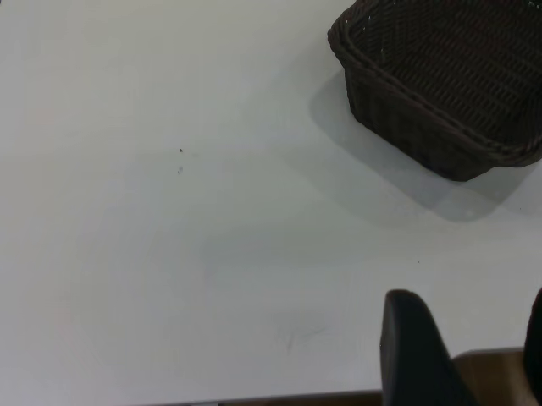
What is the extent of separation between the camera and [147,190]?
0.483 m

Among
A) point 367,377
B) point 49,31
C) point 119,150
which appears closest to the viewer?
point 367,377

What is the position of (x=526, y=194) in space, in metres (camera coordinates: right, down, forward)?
(0.226, -0.014, 0.474)

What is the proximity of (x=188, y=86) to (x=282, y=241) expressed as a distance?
200mm

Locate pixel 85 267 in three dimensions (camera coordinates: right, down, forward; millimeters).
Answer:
(-165, 50, 449)

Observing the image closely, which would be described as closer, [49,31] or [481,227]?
[481,227]

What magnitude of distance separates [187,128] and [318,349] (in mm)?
249

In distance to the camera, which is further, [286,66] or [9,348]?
[286,66]

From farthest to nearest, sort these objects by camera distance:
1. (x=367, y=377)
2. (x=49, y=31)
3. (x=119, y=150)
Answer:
(x=49, y=31) → (x=119, y=150) → (x=367, y=377)

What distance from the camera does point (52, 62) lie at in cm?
55.5

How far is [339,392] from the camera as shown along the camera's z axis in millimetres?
402

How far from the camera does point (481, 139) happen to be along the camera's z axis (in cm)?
40.5

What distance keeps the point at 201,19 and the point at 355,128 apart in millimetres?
220

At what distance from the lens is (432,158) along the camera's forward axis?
46.3 cm

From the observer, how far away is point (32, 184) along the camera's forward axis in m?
0.487

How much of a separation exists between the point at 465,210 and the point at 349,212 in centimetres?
10.3

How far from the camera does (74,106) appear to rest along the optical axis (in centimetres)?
52.8

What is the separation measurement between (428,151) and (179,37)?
0.978 ft

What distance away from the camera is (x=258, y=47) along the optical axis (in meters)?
0.563

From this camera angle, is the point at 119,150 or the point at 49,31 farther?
the point at 49,31

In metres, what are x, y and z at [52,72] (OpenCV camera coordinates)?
(-0.234, -0.144, 0.548)

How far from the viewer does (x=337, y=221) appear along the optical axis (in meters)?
0.465

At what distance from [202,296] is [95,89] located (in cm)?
25.4
